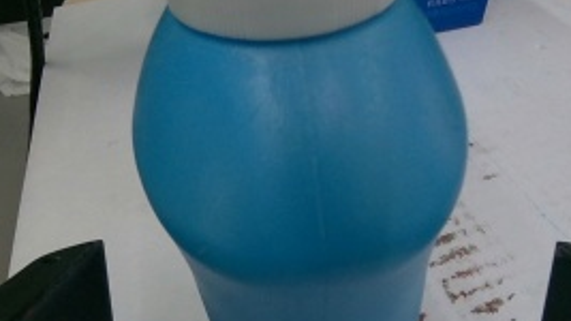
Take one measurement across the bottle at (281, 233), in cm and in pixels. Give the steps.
True size ≈ 3.6 cm
Edges: (170, 233), (437, 233)
Size in pixels = 437 - 170 = 267 px
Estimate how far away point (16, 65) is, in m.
1.657
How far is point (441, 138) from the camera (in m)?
0.060
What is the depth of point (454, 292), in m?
0.232
